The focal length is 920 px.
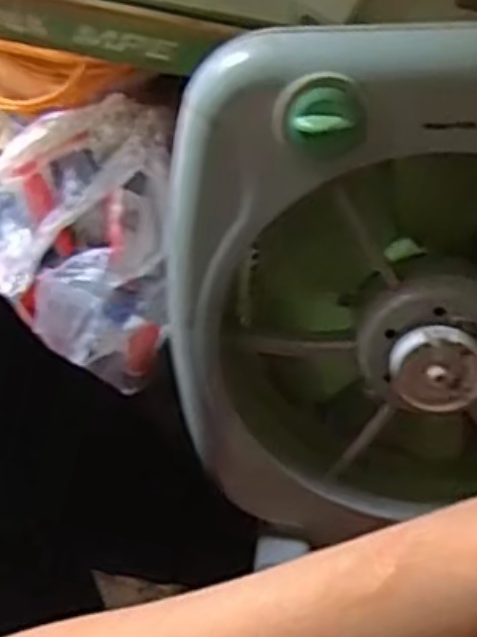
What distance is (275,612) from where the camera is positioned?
245mm

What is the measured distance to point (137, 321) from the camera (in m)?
0.696

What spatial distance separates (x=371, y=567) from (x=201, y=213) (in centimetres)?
37.6

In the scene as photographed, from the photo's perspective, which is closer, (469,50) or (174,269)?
(469,50)

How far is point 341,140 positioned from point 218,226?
9.7 cm

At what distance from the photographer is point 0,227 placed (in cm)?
71.3

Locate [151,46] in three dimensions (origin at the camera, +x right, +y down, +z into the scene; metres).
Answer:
(-0.062, -0.195, 0.655)

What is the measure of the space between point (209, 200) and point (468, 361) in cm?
19.5

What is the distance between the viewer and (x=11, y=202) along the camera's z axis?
0.711 meters

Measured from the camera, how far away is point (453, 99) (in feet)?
1.716

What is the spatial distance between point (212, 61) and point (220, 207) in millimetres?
89

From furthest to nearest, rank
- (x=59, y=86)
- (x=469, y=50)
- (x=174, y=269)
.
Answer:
(x=59, y=86) > (x=174, y=269) > (x=469, y=50)

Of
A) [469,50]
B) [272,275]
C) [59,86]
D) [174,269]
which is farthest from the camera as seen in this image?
[59,86]

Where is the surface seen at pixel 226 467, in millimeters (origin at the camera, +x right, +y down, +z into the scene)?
(-9, 110, 682)

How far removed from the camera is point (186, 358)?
64.2 centimetres

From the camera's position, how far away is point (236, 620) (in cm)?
25.1

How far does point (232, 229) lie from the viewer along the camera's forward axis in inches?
22.79

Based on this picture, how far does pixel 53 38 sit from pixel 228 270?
235 millimetres

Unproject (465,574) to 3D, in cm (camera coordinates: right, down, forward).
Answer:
(5.4, 6.0, 21.9)

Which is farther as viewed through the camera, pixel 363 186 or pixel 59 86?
pixel 59 86

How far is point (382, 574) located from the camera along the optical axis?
0.757ft

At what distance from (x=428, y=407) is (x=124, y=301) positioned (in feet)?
0.810

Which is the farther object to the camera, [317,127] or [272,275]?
[272,275]
